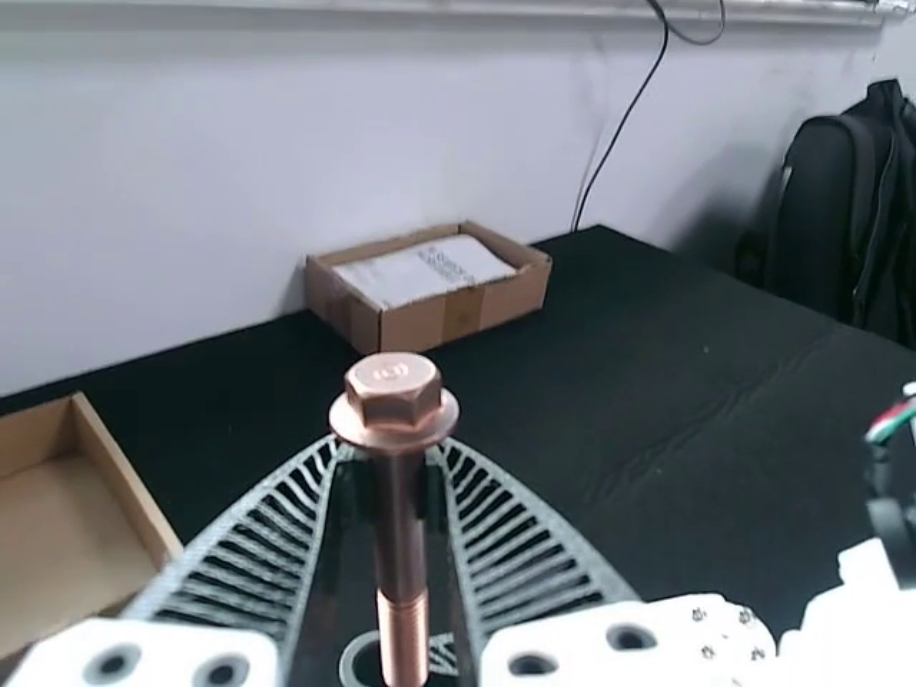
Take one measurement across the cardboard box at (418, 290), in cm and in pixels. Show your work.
True span ~ 20.3 cm
Endpoints: (318, 315), (550, 259)
Apparent span = sqrt((550 - 318)**2 + (315 - 259)**2) = 239 px
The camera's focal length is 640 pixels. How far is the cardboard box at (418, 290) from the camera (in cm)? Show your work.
Distance = focal length * true span / apparent span = 640 * 20.3 / 239 = 54.4 cm
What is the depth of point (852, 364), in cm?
52.1
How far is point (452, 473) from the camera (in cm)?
11.2
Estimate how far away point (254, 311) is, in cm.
52.8
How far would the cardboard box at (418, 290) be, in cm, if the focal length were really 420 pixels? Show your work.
Distance = focal length * true span / apparent span = 420 * 20.3 / 239 = 35.7 cm
